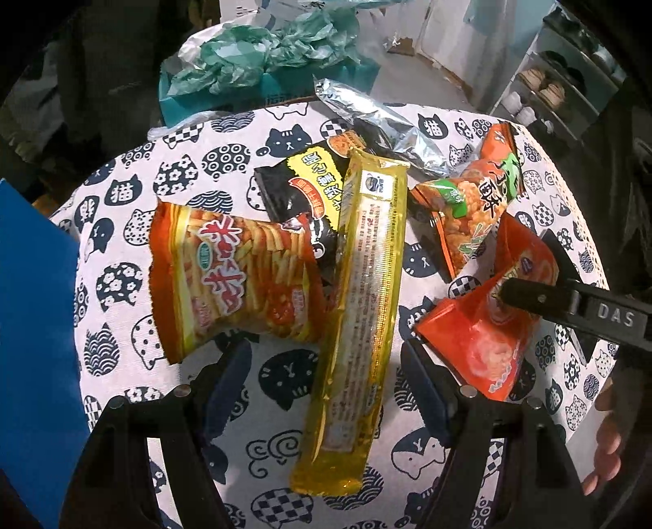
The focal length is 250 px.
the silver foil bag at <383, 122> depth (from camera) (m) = 0.176
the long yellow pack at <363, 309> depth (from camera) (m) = 0.118
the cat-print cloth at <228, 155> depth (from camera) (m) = 0.181
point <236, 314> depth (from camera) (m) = 0.108
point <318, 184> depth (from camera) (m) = 0.157
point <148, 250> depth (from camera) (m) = 0.148
